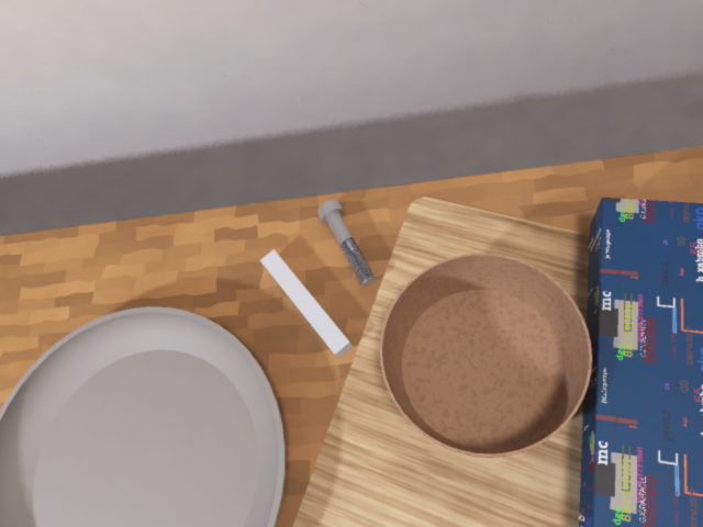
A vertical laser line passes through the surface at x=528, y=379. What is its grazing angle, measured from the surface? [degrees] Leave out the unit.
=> 90
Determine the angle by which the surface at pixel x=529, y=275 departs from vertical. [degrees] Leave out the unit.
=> 3
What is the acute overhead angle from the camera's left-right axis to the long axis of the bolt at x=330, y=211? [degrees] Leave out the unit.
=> 64
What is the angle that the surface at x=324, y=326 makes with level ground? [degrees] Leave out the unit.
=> 0
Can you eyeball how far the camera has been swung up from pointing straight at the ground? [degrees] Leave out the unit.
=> 24
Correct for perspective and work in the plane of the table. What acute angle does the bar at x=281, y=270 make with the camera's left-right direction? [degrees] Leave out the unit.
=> 52
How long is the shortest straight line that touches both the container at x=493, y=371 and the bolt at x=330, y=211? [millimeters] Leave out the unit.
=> 39
